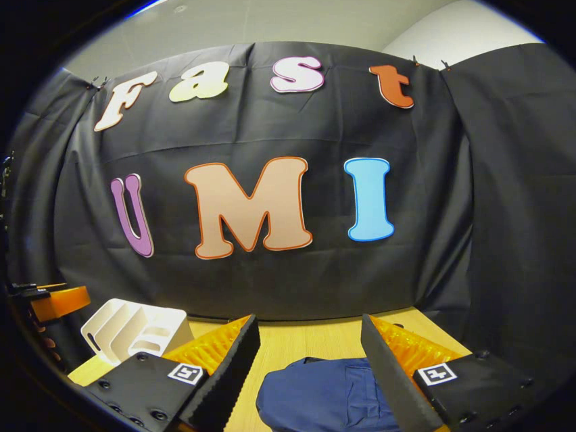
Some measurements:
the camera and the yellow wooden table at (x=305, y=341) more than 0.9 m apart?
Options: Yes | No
No

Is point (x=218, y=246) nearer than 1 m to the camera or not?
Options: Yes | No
Yes

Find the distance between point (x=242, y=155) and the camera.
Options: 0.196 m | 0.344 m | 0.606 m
0.606 m

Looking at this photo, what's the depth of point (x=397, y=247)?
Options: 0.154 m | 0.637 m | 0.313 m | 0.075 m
0.637 m

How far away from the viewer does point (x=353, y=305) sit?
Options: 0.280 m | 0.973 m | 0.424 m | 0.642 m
0.642 m

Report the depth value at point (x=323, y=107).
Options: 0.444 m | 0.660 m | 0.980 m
0.660 m

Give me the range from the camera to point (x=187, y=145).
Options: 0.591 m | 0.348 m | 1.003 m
0.591 m

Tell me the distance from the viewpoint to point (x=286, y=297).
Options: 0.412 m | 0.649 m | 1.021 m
0.649 m

